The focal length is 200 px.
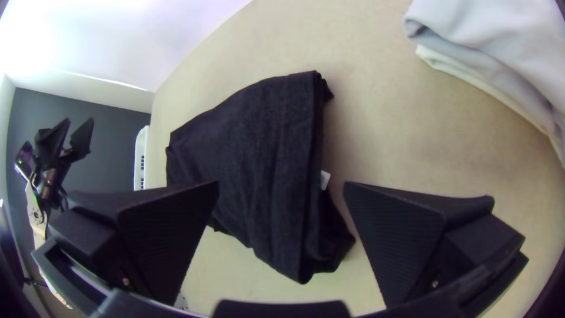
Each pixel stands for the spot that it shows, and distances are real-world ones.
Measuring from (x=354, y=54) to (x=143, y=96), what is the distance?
4.281 feet

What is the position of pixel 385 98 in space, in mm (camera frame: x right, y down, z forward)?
(86, -31, 153)

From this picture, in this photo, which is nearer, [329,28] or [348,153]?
[348,153]

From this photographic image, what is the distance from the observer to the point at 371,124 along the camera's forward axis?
15.9cm

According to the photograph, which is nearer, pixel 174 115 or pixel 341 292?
pixel 341 292

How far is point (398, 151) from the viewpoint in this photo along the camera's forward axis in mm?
141

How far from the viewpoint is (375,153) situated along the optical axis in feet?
0.505

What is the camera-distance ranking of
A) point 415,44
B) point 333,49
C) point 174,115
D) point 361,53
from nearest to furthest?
point 415,44, point 361,53, point 333,49, point 174,115

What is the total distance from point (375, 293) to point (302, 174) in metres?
0.135

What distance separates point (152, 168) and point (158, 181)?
0.309ft

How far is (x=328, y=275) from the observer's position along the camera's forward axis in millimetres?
160

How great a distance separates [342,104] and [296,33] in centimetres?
11.3

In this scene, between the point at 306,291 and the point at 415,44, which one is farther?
the point at 306,291

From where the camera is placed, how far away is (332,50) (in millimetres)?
191

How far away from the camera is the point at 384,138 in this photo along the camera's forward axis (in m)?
0.150

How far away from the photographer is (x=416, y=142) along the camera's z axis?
0.133 metres

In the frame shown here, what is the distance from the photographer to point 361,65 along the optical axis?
6.66 inches

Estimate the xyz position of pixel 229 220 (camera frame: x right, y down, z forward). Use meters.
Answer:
(-0.062, 0.099, 0.214)

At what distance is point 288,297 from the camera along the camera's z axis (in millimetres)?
183

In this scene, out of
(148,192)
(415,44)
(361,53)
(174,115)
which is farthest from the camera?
(174,115)

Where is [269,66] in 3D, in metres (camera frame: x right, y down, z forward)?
(-0.017, -0.088, 0.247)

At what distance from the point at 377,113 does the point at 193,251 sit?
162 millimetres

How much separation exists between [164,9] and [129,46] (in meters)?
0.260
